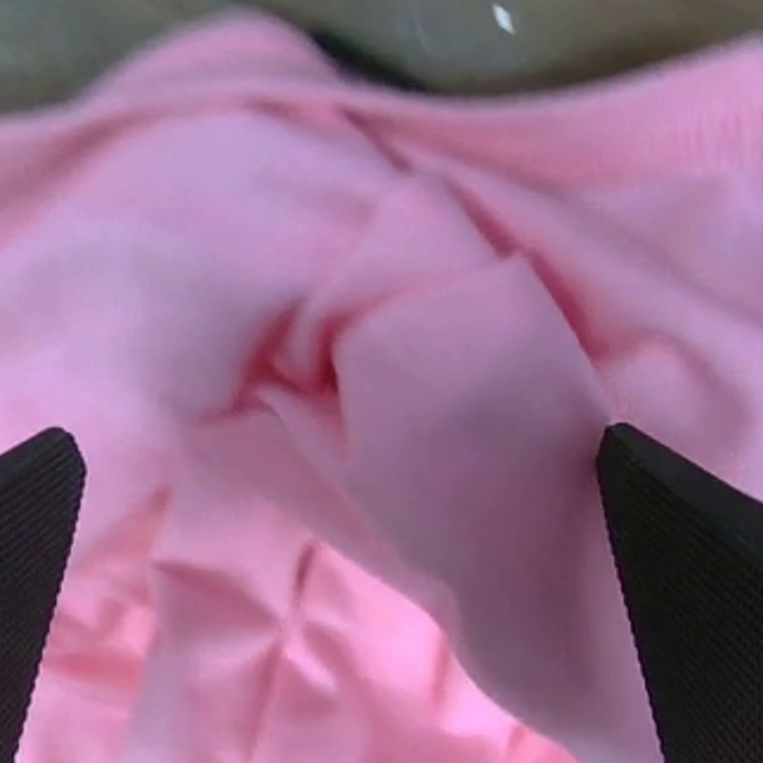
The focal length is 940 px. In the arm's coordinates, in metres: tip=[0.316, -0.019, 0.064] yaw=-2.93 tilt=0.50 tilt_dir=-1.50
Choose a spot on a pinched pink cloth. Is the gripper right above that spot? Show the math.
Pinched pink cloth: at (334, 320)
Spot straight below the gripper: (330, 379)
Offset right in the picture ≈ 0.002 m
Offset up in the picture ≈ 0.012 m
Picture right, in the arm's axes = (cos(yaw), sin(yaw)) = (cos(-2.93), sin(-2.93)) = (-0.978, -0.210)
Picture up, in the arm's axes = (-sin(yaw), cos(yaw)) = (0.210, -0.978)
Move = offset right * picture right + offset up * picture up = 0.002 * (-0.978, -0.210) + 0.012 * (0.210, -0.978) = (0.001, -0.012) m
New position = tip + move = (0.316, -0.019) + (0.001, -0.012) = (0.317, -0.031) m
Distance to move = sqrt(0.001^2 + (-0.012)^2) = 0.012 m
Lined up (within 0.02 m)? 0.012 < 0.02, so yes
